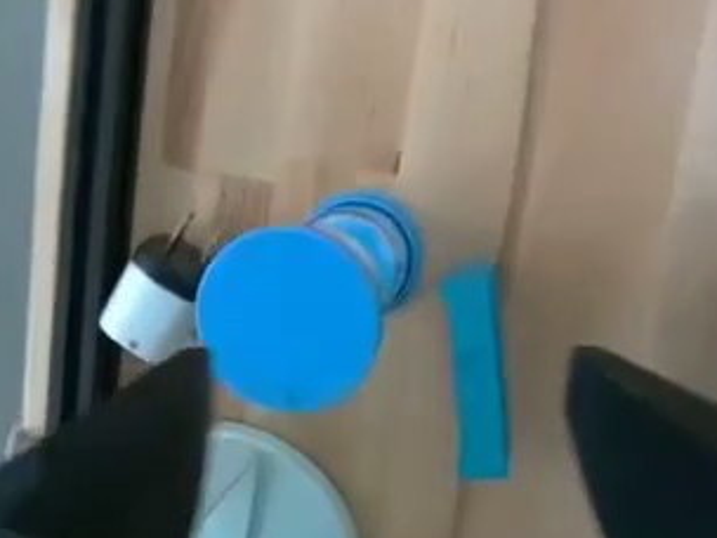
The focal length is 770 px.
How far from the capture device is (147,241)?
0.909ft

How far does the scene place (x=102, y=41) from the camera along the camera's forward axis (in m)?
0.265

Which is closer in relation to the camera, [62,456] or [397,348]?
[62,456]

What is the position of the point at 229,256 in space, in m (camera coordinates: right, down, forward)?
(-0.030, -0.003, 0.177)

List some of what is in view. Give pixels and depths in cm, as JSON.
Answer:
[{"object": "blue strip", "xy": [472, 374], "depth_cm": 23.7}, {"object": "blue round cap", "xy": [291, 319], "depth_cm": 17.6}]

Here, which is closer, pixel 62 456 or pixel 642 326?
pixel 62 456

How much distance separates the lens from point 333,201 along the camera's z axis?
0.263 meters

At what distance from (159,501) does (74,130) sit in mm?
222

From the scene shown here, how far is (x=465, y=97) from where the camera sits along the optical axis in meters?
0.254

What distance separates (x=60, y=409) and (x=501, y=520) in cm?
16.9

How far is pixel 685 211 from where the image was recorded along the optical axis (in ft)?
0.810

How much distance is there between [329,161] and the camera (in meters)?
0.267

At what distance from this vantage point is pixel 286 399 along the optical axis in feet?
0.589

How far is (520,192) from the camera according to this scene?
0.256m

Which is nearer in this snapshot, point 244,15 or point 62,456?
point 62,456

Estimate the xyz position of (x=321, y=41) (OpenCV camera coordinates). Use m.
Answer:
(-0.013, -0.079, 0.260)

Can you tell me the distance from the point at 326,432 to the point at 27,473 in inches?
8.76

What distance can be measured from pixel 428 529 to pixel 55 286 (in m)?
0.164
